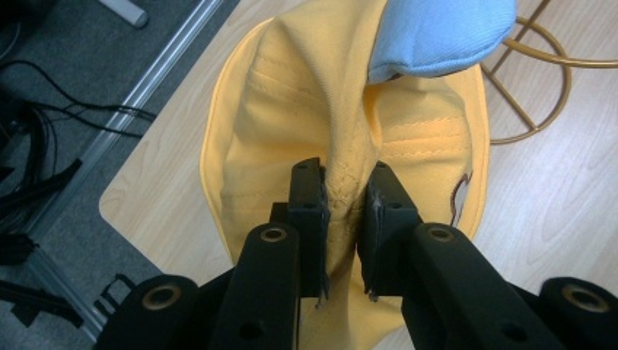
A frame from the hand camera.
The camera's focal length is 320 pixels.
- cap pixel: (343,191)
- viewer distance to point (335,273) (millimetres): 96
